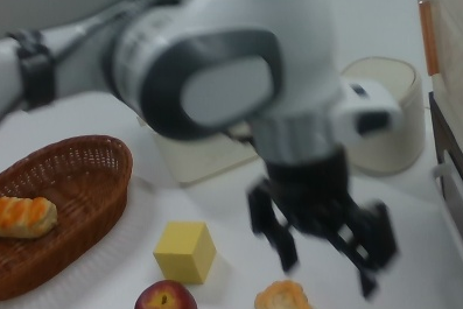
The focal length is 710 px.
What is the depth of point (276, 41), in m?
0.539
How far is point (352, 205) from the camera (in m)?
0.639
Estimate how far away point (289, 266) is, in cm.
71.3
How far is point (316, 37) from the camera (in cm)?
55.5
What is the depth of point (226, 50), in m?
0.507
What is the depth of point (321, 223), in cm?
63.7
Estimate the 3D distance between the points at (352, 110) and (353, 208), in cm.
10.2
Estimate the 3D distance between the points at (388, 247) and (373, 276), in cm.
3.2
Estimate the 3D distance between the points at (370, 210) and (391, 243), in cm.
4.0
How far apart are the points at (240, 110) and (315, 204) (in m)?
0.140
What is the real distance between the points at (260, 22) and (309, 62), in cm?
5.6
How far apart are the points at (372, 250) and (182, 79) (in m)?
0.251
